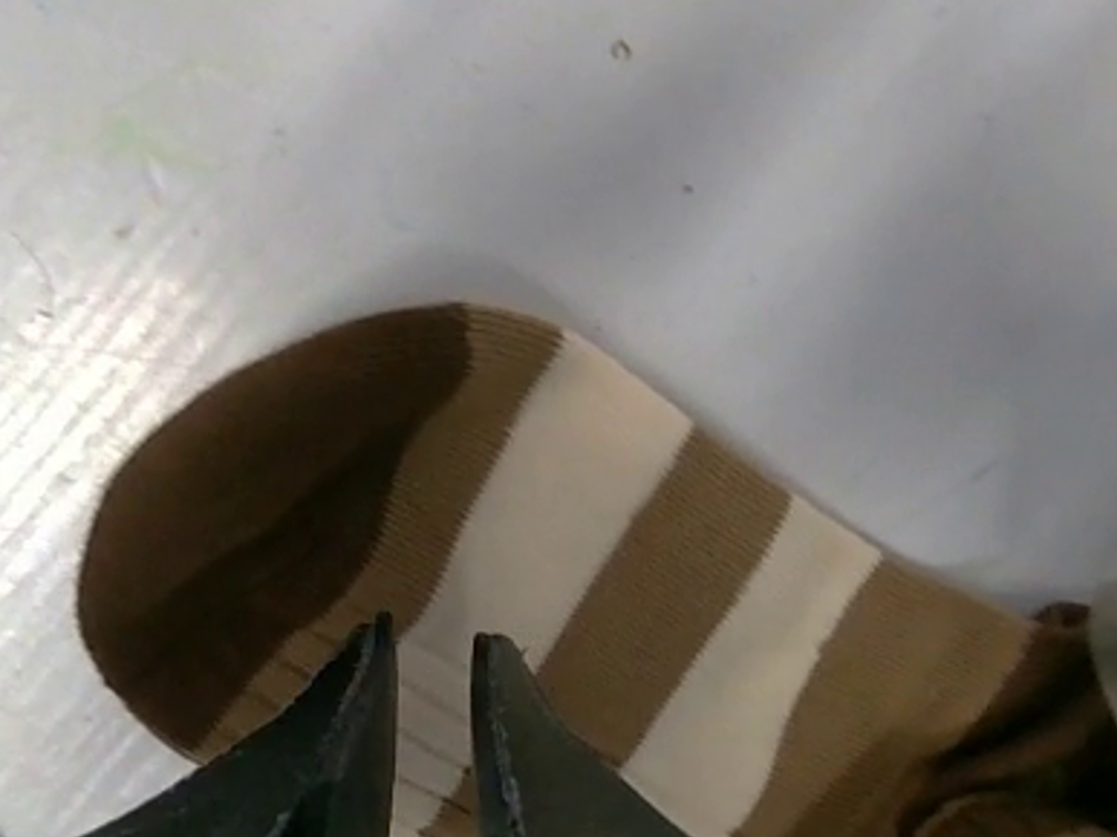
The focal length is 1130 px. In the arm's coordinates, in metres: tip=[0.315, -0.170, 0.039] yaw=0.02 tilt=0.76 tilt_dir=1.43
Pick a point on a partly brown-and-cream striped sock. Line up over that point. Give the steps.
Partly brown-and-cream striped sock: pixel (448, 469)
Where the gripper would land: (417, 611)
Offset right in the picture ≈ 0.004 m
Offset up in the picture ≈ 0.023 m
Picture right, in the arm's axes = (cos(yaw), sin(yaw)) = (cos(0.02), sin(0.02)) = (1.000, 0.020)
Picture up, in the arm's axes = (-sin(yaw), cos(yaw)) = (-0.020, 1.000)
Move = offset right × picture right + offset up × picture up = 0.004 × (1.000, 0.020) + 0.023 × (-0.020, 1.000) = (0.004, 0.023) m
Target = tip + move = (0.315, -0.170) + (0.004, 0.023) = (0.319, -0.147) m
Distance to move = √(0.004² + 0.023²) = 0.023 m
Already lined up (within 0.02 m)? 0.023 ≥ 0.02, so no
